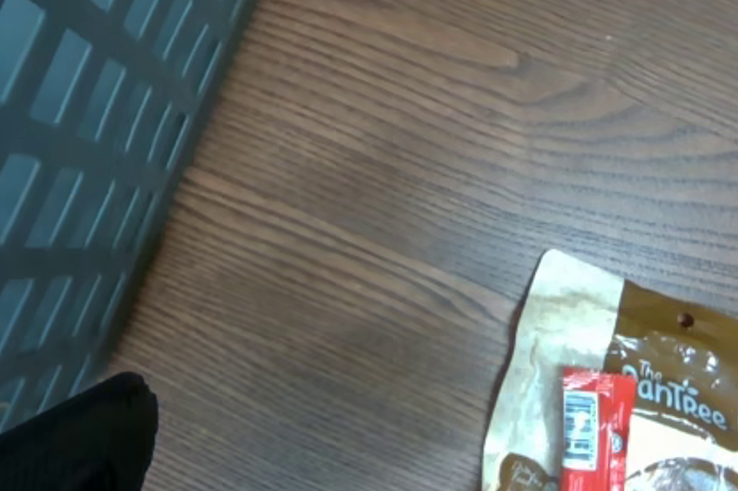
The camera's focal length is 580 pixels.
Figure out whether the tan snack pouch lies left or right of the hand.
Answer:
right
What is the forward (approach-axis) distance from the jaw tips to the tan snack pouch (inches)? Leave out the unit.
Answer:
5.7
